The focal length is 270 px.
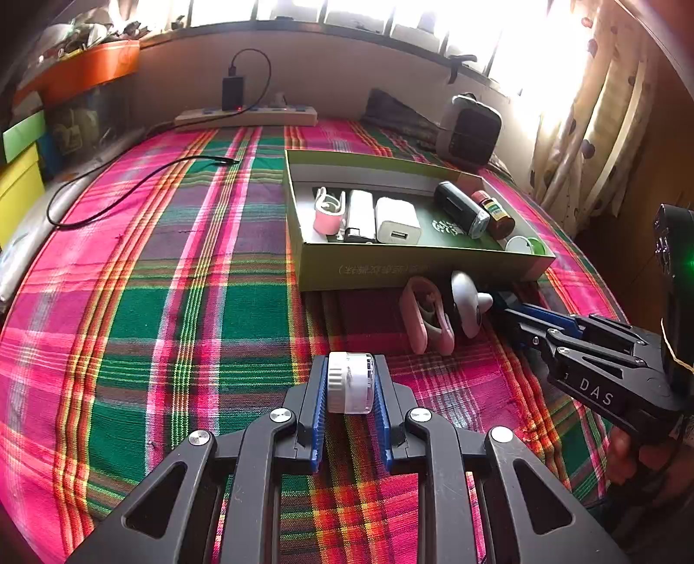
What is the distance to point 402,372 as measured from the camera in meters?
0.136

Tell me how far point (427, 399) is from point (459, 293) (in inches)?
2.47

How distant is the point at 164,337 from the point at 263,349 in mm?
58

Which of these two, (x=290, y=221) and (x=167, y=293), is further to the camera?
(x=290, y=221)

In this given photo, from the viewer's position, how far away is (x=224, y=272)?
155mm

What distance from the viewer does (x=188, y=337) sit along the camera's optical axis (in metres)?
0.123

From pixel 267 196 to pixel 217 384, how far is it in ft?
0.554

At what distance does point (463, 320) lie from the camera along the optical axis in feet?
0.473

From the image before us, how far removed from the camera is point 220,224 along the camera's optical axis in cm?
18.4

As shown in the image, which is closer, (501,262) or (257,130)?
(501,262)

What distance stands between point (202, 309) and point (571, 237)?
857mm

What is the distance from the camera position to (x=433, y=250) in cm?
15.1

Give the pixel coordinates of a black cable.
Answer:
(130, 191)

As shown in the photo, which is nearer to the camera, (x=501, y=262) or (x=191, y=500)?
(x=191, y=500)

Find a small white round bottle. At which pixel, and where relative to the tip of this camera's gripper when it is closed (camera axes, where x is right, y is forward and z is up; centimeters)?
[350, 382], offset (0.2, -2.4, -0.1)

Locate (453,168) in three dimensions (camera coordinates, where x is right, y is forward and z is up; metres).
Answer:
(0.186, 0.400, 0.219)

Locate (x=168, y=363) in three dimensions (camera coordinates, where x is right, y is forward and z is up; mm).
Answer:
(-90, 110, -34)

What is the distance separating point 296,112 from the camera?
378mm

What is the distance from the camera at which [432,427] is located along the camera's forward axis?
71 millimetres
